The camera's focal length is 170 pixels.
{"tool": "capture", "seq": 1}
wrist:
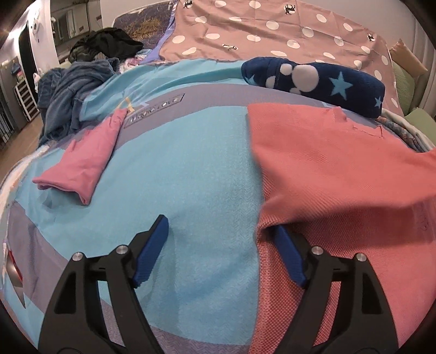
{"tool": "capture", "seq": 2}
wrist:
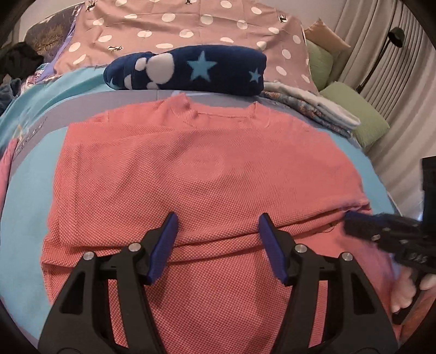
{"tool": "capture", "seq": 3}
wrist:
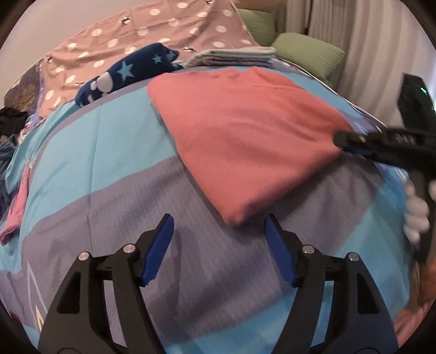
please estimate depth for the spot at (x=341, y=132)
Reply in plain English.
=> 15.4 cm from the camera.
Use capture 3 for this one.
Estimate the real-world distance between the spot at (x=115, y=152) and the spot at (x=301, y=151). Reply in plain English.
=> About 21.5 cm.
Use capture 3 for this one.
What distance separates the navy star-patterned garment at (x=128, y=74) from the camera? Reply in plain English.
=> That's 34.9 cm.
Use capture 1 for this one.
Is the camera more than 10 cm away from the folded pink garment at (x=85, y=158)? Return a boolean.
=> True
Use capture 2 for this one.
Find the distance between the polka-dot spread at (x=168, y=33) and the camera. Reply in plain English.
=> About 54.2 cm from the camera.
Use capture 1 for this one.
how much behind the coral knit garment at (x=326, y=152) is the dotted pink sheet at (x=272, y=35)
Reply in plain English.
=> Approximately 45.8 cm.
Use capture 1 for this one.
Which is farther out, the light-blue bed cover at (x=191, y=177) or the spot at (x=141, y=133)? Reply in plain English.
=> The spot at (x=141, y=133) is more distant.
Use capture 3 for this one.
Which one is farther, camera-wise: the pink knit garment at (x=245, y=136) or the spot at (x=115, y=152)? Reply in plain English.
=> The spot at (x=115, y=152), by depth.
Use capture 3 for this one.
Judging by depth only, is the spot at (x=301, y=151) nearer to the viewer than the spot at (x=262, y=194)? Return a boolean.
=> False
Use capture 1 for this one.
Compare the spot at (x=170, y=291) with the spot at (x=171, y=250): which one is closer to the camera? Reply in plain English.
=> Pretty sure it's the spot at (x=170, y=291).
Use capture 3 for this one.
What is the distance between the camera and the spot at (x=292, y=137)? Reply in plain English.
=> Its depth is about 15.8 cm.
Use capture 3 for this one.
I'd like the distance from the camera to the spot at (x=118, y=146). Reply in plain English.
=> It's about 19.0 cm away.
